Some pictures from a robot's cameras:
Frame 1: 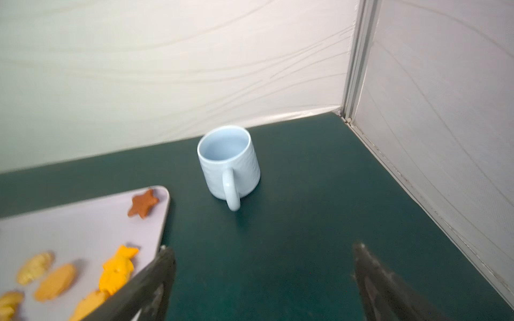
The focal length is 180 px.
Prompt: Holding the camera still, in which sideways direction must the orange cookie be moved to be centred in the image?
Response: right

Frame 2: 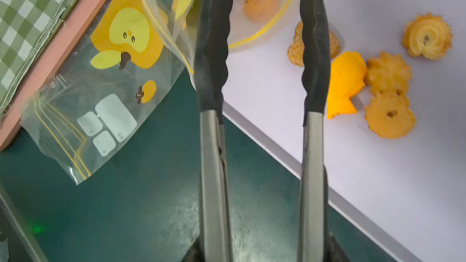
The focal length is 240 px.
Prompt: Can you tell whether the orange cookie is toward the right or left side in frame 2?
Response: right

